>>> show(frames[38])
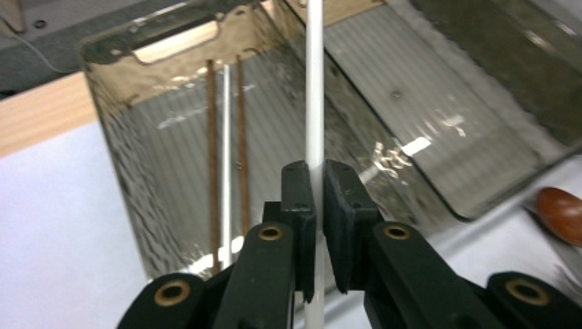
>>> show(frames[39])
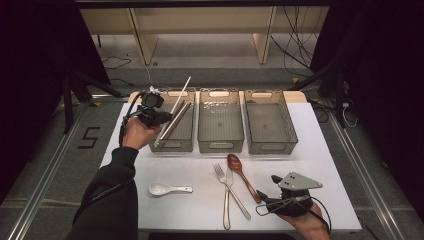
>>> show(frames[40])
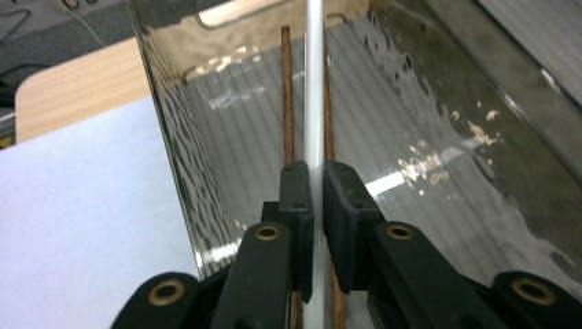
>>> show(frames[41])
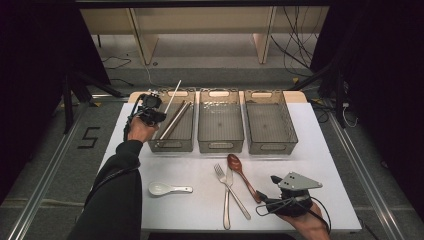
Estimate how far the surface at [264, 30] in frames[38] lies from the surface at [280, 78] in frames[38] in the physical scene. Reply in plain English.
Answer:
Approximately 5.1 cm.
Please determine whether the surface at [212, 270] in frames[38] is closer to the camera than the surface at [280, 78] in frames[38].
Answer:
yes
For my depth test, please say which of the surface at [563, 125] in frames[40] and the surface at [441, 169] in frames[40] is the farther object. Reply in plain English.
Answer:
The surface at [441, 169] in frames[40], I'd say.
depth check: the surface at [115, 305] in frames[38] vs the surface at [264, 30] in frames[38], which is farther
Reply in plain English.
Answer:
The surface at [264, 30] in frames[38] lies farther out.
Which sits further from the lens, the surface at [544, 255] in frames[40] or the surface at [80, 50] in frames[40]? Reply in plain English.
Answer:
Looks like the surface at [80, 50] in frames[40].
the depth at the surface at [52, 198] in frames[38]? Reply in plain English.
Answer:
Somewhere near 26.8 cm.
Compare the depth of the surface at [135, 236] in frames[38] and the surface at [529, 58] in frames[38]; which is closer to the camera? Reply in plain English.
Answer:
The surface at [135, 236] in frames[38] is closer to the camera.
